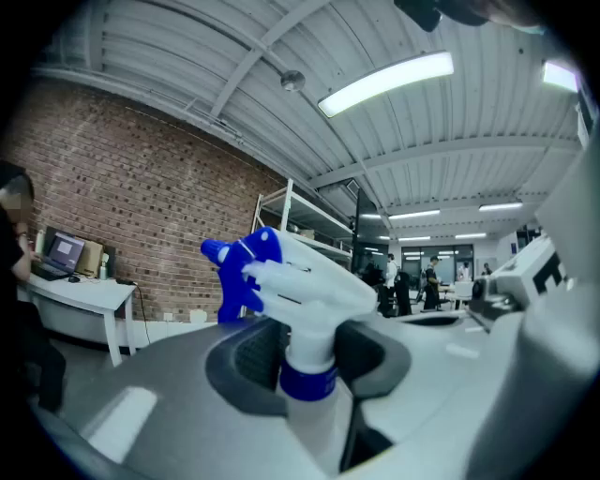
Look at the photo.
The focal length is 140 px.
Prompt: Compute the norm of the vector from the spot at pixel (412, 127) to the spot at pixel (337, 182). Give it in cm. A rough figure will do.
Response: 152 cm.

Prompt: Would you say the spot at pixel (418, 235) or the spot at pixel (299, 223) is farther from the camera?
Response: The spot at pixel (418, 235).

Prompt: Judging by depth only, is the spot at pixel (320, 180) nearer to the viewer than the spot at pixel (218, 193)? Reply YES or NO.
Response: NO.

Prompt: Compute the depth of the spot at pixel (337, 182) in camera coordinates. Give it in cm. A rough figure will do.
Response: 250 cm.

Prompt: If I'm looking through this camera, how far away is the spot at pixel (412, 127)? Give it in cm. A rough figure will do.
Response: 122 cm.

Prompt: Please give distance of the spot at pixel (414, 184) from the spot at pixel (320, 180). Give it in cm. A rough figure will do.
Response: 198 cm.

